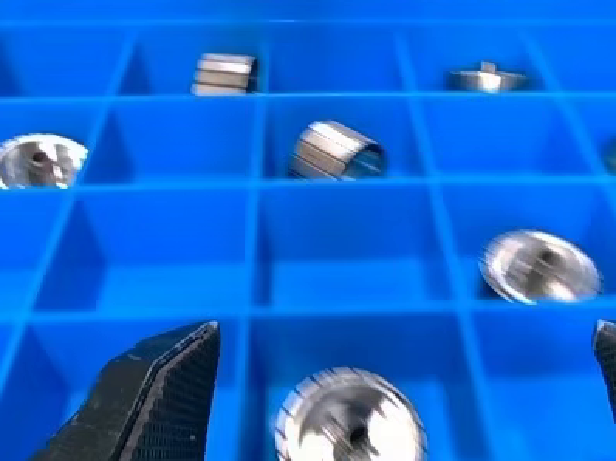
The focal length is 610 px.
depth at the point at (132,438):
67 millimetres
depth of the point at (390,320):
152 millimetres
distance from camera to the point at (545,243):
181 millimetres
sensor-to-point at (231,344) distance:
153 millimetres
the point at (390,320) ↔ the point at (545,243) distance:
61 millimetres
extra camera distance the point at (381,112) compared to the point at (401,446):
82 millimetres
